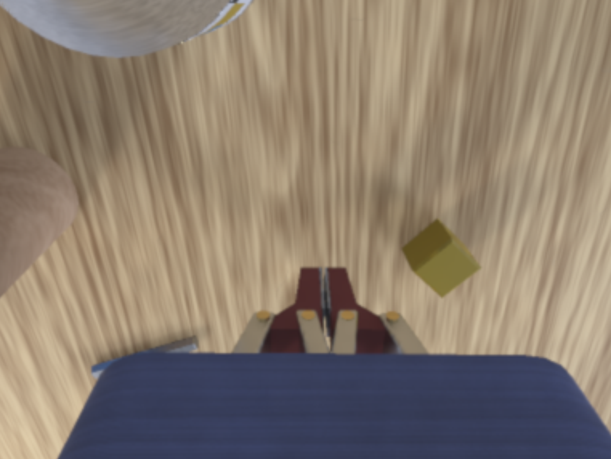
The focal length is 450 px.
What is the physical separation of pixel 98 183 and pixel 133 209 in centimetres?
1.7

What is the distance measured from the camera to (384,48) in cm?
16.7

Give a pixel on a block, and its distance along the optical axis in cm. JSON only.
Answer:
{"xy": [440, 259], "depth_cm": 18.4}

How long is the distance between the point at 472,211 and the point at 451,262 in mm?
29

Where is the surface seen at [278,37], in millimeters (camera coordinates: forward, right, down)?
(164, -10, -70)

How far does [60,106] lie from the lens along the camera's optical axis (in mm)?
171

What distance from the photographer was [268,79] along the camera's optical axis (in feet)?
0.558

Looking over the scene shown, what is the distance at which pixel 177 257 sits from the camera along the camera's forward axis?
0.203 m

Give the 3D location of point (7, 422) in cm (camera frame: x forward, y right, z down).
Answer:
(24.6, -16.8, 10.9)

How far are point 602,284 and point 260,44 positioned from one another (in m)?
0.195

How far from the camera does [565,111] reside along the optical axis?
18.0 centimetres

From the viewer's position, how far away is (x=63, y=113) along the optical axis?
17.2 cm

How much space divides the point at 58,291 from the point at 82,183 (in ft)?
0.192

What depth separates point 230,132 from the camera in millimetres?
178

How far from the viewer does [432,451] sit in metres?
0.086
